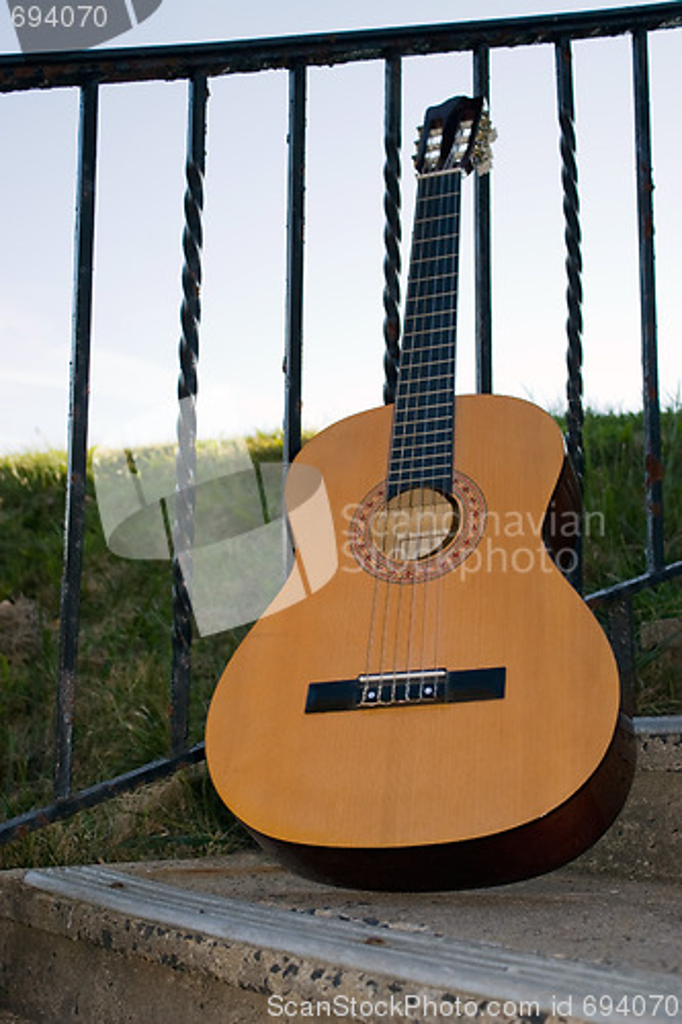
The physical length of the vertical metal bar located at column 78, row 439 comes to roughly 3ft.
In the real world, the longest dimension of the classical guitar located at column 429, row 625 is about 3ft.
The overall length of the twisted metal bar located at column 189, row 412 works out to 3ft.
